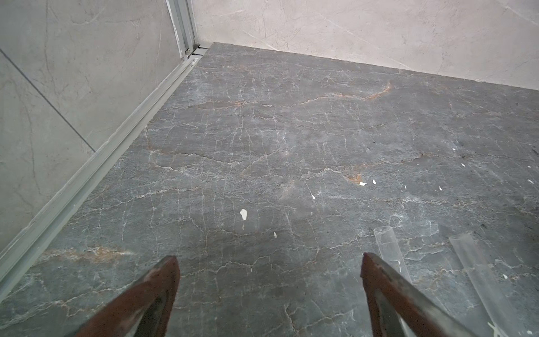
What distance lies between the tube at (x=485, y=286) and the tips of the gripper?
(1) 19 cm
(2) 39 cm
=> (1)
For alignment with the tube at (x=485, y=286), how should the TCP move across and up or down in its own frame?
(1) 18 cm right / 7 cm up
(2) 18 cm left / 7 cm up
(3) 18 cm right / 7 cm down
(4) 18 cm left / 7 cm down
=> (3)
